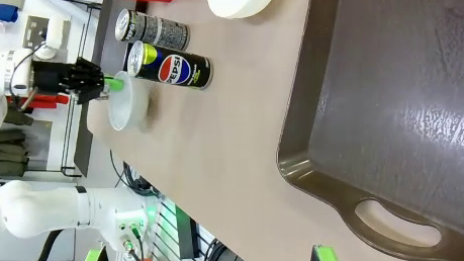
Operator: Moving the tray located at (405,114) which way, left or right, would make it more off-centre in the picture?
Options: left | right
Robot: right
Operator: Would you need to add to the tray located at (405,114)'s x-coordinate to reach the centre's x?
Options: no | yes
Robot: no
